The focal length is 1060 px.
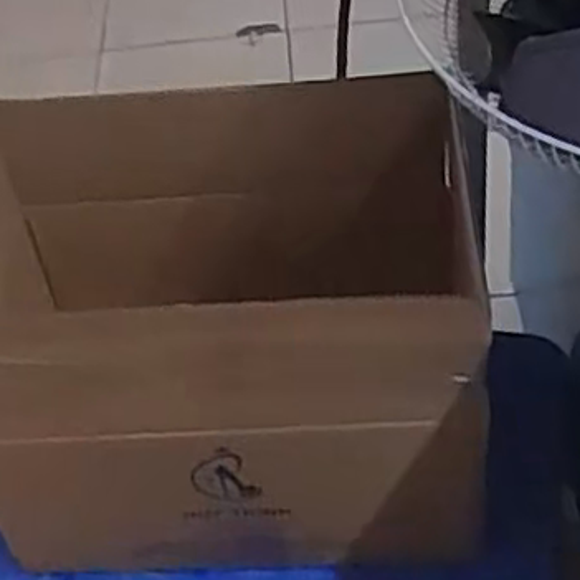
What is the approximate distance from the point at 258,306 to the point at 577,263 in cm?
82.9

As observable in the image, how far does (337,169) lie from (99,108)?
0.24 m

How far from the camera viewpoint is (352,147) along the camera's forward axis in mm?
1007

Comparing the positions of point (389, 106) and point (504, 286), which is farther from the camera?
point (504, 286)

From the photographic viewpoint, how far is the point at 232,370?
820mm

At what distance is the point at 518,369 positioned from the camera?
1189 mm

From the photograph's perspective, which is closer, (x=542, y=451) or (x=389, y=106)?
(x=389, y=106)

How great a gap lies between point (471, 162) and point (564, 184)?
43.1 centimetres

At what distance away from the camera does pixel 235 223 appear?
1077 mm

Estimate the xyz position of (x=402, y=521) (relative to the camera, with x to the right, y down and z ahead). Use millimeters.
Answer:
(117, 239, 1117)

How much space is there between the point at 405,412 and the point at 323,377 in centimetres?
7.8

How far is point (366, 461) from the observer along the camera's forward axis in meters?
0.90

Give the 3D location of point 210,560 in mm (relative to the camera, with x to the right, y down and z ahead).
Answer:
(-75, 257, 1028)

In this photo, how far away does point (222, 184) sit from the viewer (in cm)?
105.2

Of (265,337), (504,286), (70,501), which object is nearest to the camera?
(265,337)

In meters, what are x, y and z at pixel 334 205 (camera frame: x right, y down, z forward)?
(0.044, -0.084, 1.053)

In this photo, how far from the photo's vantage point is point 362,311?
0.77 m

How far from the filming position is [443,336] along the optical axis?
0.77 metres

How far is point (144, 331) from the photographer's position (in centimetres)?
79.9

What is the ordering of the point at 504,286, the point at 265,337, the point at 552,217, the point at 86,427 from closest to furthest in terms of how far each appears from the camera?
the point at 265,337 → the point at 86,427 → the point at 552,217 → the point at 504,286

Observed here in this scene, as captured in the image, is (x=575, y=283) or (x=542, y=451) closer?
(x=542, y=451)

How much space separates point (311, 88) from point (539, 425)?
467 millimetres

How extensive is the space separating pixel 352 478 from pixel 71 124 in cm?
42.9
